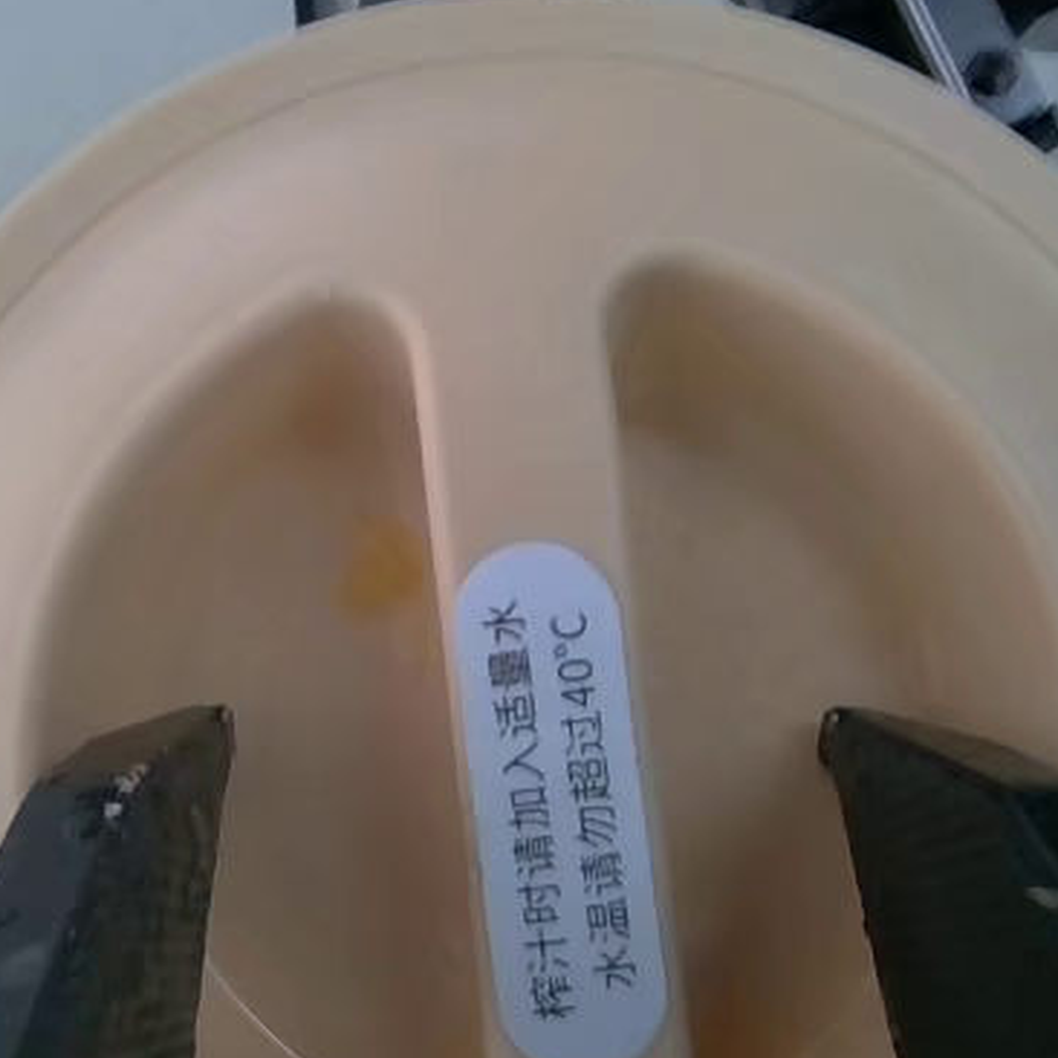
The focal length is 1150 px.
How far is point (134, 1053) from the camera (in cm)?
7.3
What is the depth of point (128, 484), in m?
0.104
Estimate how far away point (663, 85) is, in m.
0.106
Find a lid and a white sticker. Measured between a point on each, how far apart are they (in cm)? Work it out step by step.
Lid: pixel (533, 394), depth ≈ 9.7 cm
White sticker: pixel (542, 660), depth ≈ 9.0 cm
Gap across the image ≈ 2.3 cm
Depth gap = 9.7 − 9.0 = 0.7 cm
Straight-line distance = √(gap across the image² + depth gap²) = √(2.3² + 0.7²) = 2.4 cm
